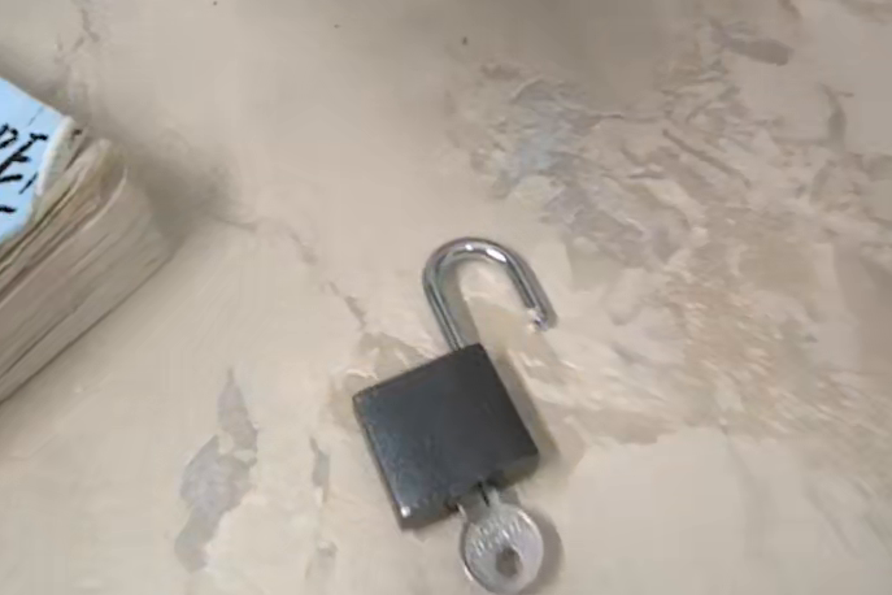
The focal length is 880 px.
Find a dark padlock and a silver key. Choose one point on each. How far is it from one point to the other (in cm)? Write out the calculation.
Dark padlock: at (439, 418), depth ≈ 18.6 cm
Silver key: at (500, 531), depth ≈ 18.0 cm
Difference in the image plane ≈ 2.4 cm
Depth difference = 18.6 − 18.0 = 0.6 cm
Total distance = √(difference in the image plane² + depth difference²) = √(2.4² + 0.6²) = 2.5 cm
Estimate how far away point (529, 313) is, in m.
0.214
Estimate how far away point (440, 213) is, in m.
0.234
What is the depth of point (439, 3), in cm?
28.6
